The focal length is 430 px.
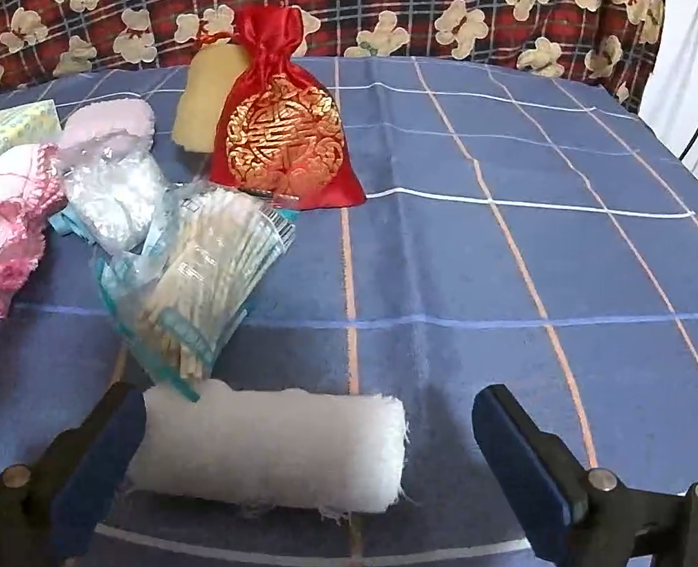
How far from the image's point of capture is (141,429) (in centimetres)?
9.6

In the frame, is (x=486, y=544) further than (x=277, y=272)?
No

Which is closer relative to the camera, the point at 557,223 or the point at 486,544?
the point at 486,544

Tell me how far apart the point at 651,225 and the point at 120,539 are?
0.33m

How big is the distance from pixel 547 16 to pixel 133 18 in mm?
493

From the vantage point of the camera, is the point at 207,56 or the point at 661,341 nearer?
the point at 661,341

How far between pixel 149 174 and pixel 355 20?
0.35m

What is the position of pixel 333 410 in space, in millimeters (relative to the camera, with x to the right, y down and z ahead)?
(-4, 34, 111)

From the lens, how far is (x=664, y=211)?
0.25 m

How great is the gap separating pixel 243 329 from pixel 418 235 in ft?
0.33

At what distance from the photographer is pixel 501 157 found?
28.1cm

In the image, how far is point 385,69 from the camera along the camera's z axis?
0.40 meters

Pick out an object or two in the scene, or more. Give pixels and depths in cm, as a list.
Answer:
- white rolled towel (268,448): 10.4 cm

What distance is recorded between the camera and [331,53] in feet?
1.46

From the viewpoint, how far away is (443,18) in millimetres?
409

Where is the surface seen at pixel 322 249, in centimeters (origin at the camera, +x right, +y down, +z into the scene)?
(-1.3, -1.6, 20.3)

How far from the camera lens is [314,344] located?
0.16 metres

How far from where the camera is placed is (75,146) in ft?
0.73
